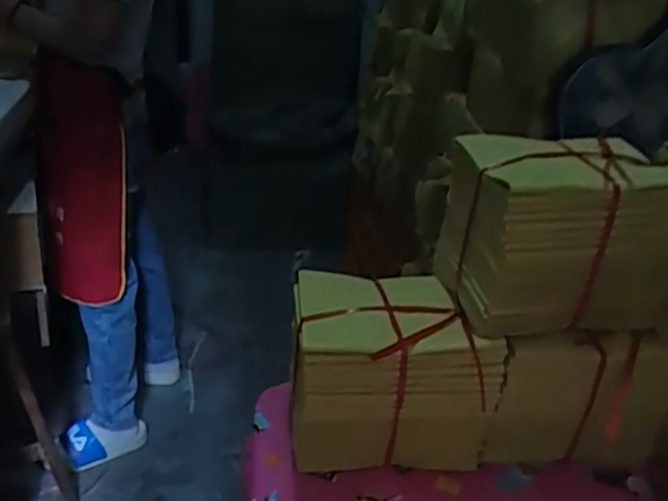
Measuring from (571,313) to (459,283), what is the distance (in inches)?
3.52

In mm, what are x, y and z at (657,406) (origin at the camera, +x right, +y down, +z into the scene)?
(276, 134, 610)

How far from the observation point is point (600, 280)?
1.847ft

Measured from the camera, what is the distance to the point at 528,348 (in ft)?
1.84

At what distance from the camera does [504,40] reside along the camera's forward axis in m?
1.28

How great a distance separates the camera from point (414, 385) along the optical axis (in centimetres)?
56.1

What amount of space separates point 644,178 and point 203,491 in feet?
4.15

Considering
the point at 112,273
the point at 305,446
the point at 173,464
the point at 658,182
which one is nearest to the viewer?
the point at 658,182

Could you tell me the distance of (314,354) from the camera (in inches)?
20.92

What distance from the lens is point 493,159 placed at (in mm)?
551

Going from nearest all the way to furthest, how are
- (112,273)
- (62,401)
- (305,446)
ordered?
(305,446) < (112,273) < (62,401)

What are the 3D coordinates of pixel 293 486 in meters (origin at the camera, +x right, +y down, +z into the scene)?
(-0.034, 0.199, 0.585)

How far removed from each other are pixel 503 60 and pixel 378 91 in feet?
2.36

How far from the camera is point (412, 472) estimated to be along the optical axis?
0.60 m

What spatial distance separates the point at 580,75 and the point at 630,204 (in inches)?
29.21

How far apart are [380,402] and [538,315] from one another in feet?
0.47

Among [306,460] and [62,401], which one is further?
[62,401]

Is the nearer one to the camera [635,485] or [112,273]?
[635,485]

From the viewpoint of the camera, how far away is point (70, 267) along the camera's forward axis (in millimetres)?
1442

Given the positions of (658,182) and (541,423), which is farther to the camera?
(541,423)

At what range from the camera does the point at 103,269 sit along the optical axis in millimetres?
1420

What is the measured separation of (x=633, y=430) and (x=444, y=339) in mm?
207

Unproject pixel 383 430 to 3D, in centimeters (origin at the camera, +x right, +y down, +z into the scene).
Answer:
(4.0, 14.9, 58.0)
